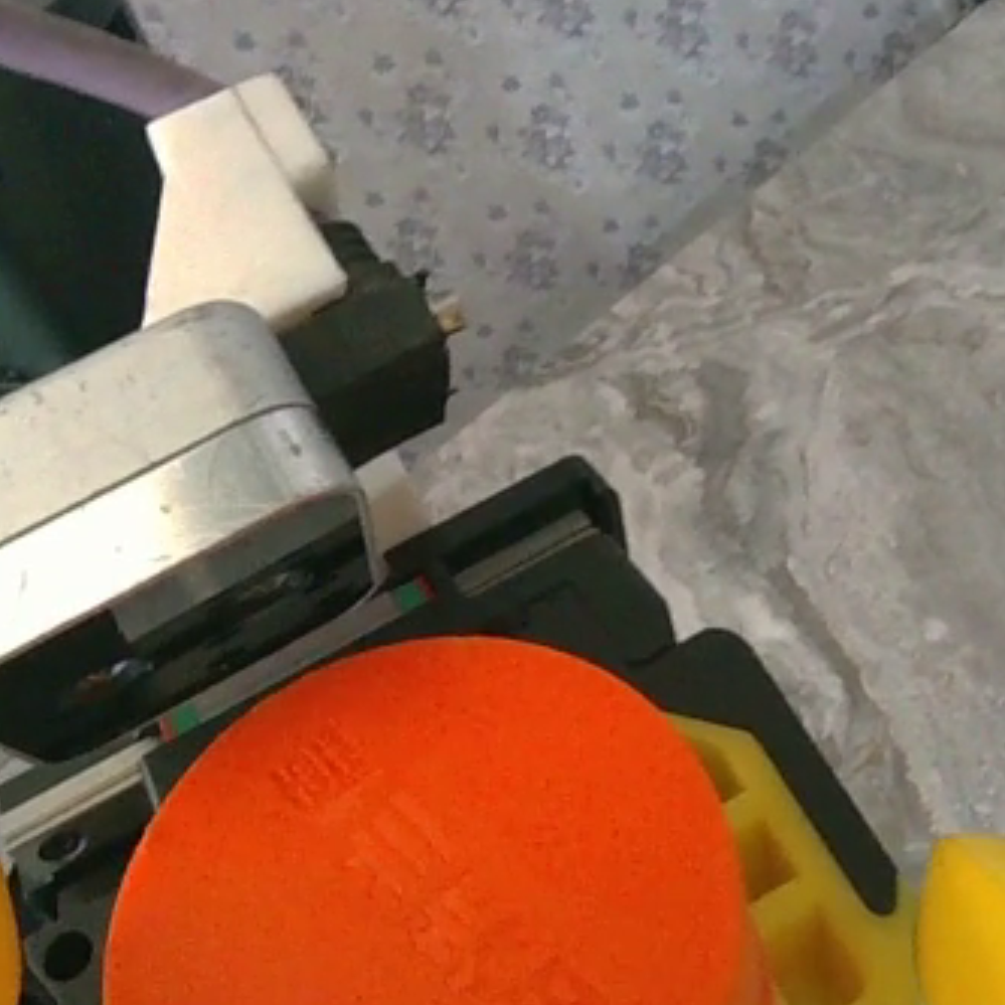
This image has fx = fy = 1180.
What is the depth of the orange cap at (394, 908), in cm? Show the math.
Actual span ≈ 4.7 cm
Edges: (119, 908), (743, 908)
Span in the image = 743 - 119 = 624 px
Depth = focal length · actual span / span in the image = 1180 · 4.7 / 624 = 8.9 cm
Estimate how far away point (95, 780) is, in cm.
15.7
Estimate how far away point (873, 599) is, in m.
0.52
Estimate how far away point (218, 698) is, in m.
0.15
